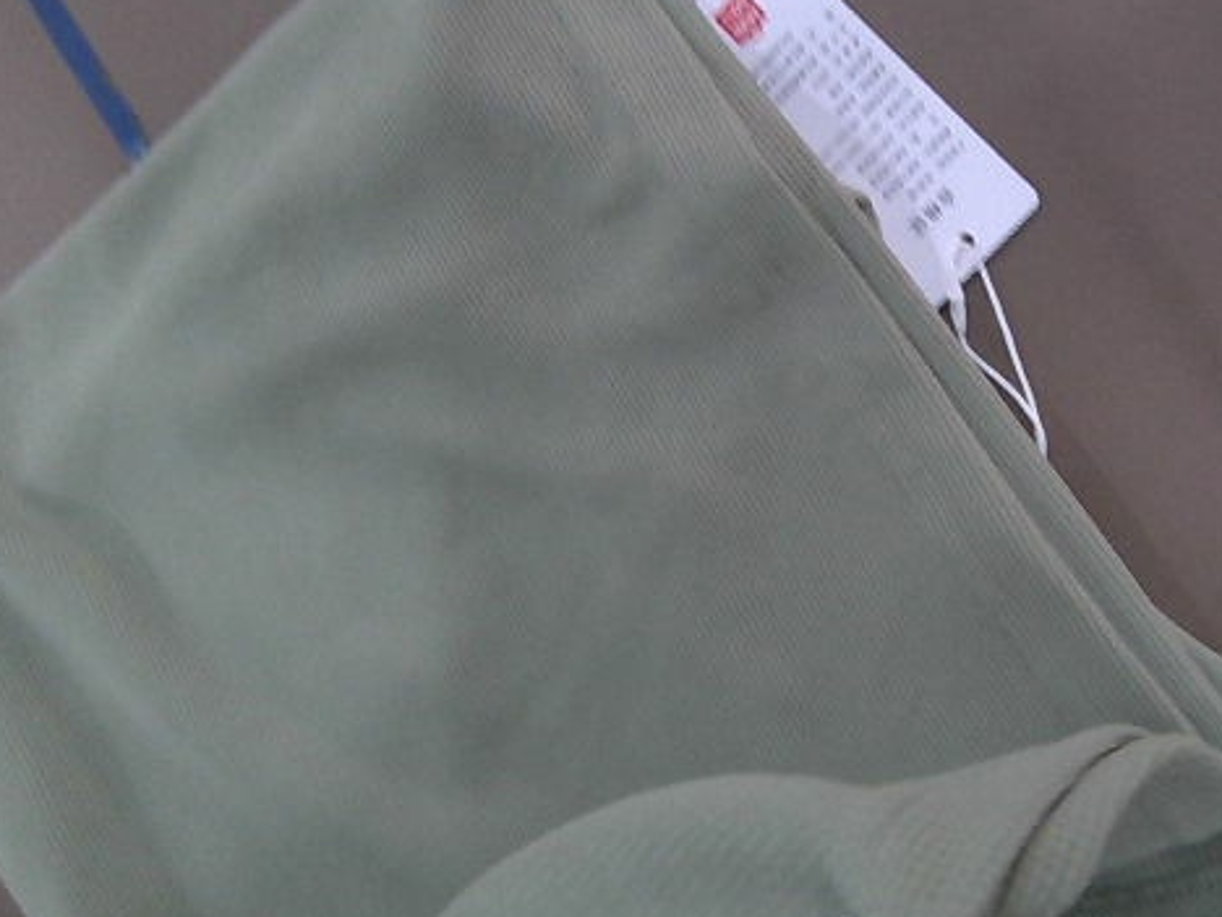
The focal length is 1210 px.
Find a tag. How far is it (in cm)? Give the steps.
Location: (878, 129)
Edges: (813, 148), (900, 61)
Size in pixels = √((900 − 813)² + (148 − 61)²) = 123 px
Real size ≈ 3.0 cm
Distance = focal length × real size / size in pixels = 1210 × 3.0 / 123 = 29.5 cm
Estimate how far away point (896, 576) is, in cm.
29.8
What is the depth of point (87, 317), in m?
0.36
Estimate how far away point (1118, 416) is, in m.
0.28
